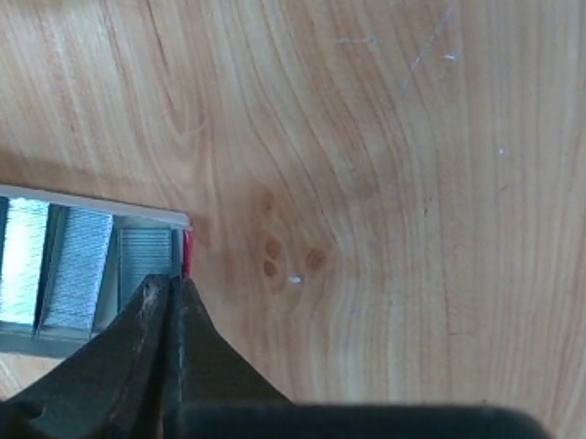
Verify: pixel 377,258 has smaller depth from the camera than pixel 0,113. No.
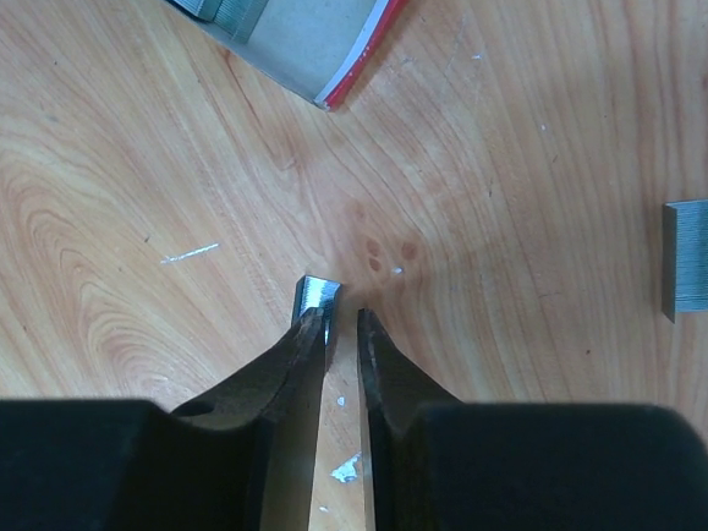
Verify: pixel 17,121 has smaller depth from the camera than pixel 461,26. No.
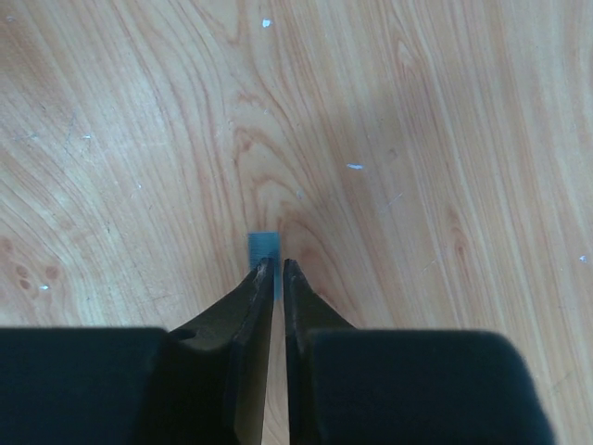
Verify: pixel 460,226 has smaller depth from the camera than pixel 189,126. No.
